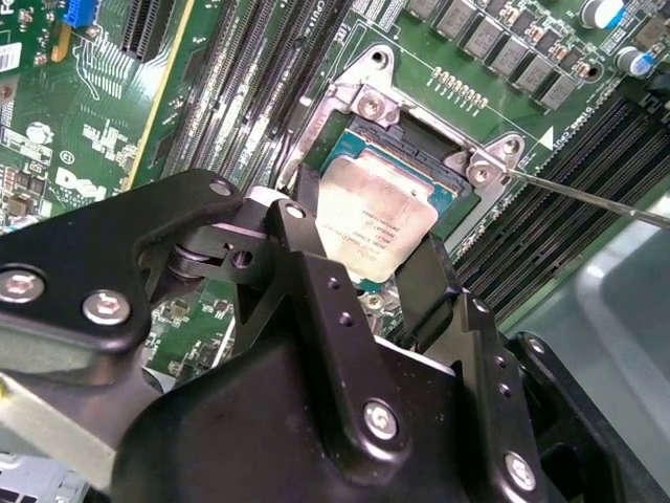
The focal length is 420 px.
Camera distance of the open black socket at pixel column 423, row 146? A rough figure will do. Don't use digits.
Answer: Fifteen centimetres
Distance between the open black socket at pixel column 423, row 146 and pixel column 528, row 44 please
A rough figure will do. Don't use digits.
Answer: Four centimetres
Find the depth of pixel column 274, row 81. A rough figure will do. Don't use digits.
Answer: Fourteen centimetres
Not the pixel distance, the real one: how far is pixel column 111, row 400 from pixel column 474, row 66? A rough figure will do. Don't use digits.
Answer: Fourteen centimetres
Where along the depth axis is pixel column 382, row 47, counting from the camera? A rough figure will do. Don't use digits.
Answer: Thirteen centimetres
What is the distance between pixel column 274, row 81 and pixel column 271, row 183, measured point to point? A rough figure will do. Don't use digits.
Answer: Four centimetres
